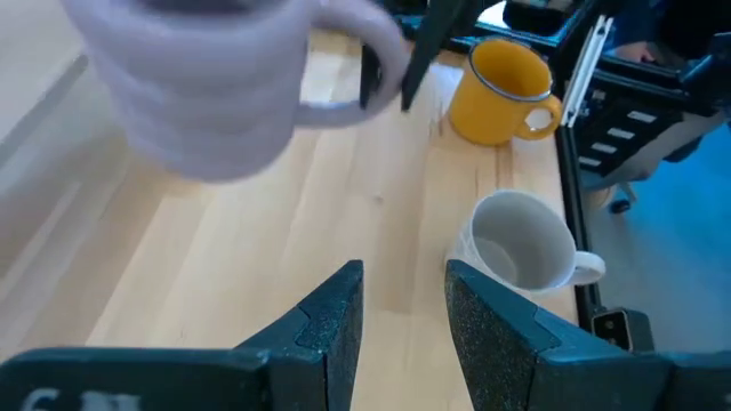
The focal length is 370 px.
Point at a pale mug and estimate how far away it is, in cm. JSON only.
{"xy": [514, 243], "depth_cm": 40.1}
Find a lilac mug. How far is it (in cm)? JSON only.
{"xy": [199, 63], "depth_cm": 11.7}
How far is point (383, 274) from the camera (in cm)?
39.6
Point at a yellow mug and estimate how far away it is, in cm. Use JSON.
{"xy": [491, 113], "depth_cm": 46.5}
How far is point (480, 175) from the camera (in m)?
0.487
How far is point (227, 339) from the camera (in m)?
0.341
